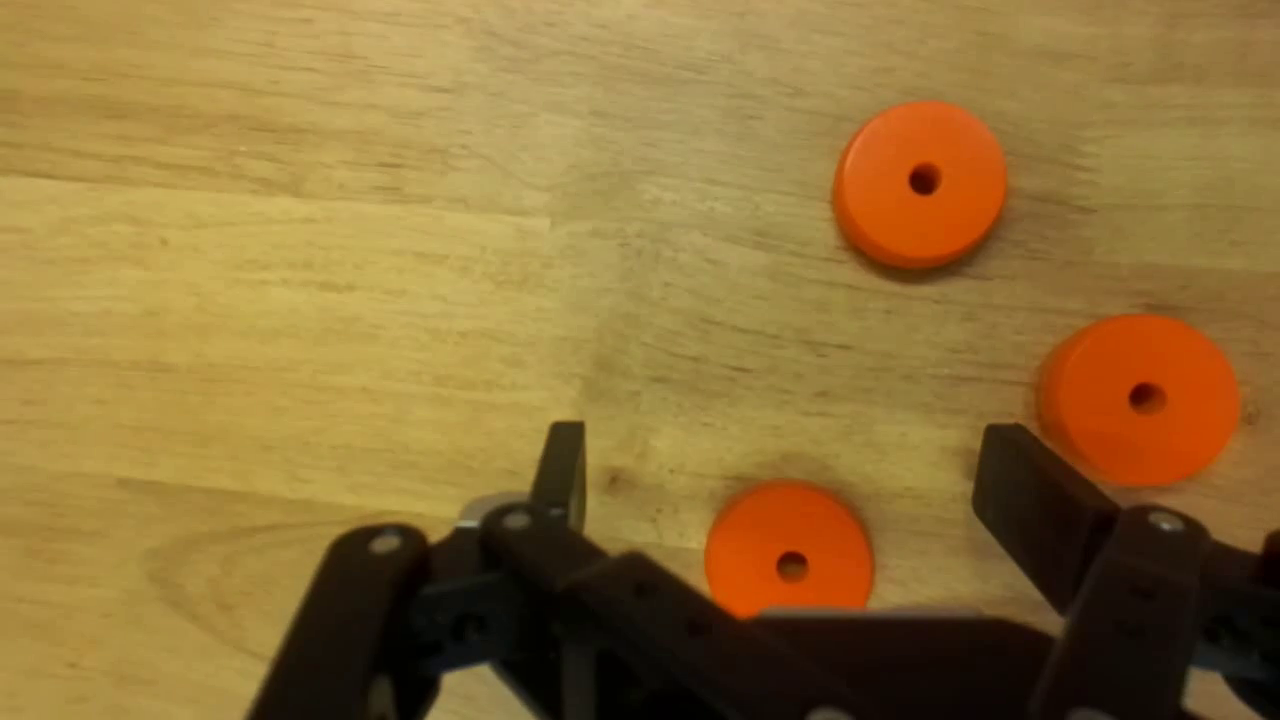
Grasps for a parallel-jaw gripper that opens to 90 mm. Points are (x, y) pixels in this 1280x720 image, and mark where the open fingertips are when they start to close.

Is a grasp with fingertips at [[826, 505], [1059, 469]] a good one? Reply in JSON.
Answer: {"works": false, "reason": "finger_hits_object"}

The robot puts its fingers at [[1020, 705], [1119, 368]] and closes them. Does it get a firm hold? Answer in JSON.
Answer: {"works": false, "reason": "finger_hits_object"}

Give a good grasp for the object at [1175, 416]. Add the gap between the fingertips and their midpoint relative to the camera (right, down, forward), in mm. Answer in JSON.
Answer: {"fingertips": [[1120, 534], [1126, 268]], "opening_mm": 59, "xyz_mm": [106, 8, 162]}

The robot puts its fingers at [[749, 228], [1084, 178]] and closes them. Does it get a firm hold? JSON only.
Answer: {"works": true}

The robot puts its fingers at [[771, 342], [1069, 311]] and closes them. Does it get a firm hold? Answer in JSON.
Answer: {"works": false, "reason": "misses"}

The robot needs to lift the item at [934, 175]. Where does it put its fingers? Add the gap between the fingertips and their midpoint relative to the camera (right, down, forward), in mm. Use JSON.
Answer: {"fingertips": [[816, 109], [1009, 279]], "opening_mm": 58, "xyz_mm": [61, -39, 168]}

